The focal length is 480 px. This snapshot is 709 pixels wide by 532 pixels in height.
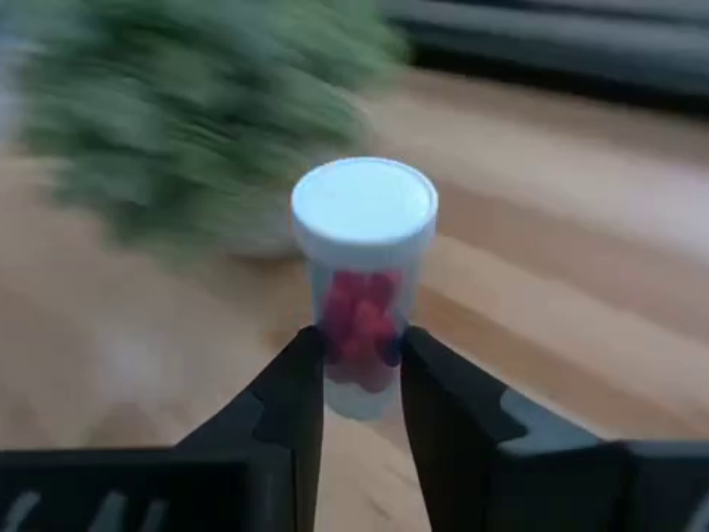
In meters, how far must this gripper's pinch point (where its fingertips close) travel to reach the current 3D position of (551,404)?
0.09

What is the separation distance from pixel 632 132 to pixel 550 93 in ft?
0.15

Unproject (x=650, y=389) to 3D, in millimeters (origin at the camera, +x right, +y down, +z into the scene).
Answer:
(98, 41, 165)

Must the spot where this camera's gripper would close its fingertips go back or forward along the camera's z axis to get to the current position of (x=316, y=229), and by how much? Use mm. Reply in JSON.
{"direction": "back", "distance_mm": 30}

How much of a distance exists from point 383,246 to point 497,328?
0.12 meters

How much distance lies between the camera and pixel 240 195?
0.17 metres

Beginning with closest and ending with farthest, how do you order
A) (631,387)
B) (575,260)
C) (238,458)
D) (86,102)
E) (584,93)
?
(238,458) → (86,102) → (631,387) → (575,260) → (584,93)

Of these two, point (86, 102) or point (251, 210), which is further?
point (251, 210)

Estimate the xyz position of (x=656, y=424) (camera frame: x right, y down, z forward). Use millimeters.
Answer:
(96, 51, 158)

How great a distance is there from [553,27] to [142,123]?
215mm

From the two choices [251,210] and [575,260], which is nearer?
[251,210]

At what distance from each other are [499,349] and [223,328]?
0.12 meters

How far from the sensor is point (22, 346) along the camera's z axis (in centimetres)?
24.3

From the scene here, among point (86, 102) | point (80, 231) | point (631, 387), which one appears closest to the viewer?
point (86, 102)

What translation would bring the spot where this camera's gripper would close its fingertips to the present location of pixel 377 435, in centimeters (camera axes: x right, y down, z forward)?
(0.5, 4.4, 6.7)

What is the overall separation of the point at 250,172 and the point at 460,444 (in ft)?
0.40

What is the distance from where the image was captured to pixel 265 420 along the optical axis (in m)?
0.06

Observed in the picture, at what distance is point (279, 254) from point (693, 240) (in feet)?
0.55

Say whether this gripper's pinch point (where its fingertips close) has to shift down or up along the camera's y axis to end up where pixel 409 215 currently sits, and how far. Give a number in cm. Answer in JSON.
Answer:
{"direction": "up", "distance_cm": 2.7}

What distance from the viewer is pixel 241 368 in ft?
0.67

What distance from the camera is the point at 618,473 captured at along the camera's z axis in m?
0.04

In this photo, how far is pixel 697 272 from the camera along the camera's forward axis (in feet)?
0.59

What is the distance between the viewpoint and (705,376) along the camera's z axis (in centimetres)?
16.3

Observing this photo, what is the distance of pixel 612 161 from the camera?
8.48 inches

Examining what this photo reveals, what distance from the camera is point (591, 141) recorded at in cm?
22.4

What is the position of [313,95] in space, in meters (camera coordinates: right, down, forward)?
(-0.014, -0.059, 0.165)

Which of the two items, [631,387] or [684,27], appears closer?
[631,387]
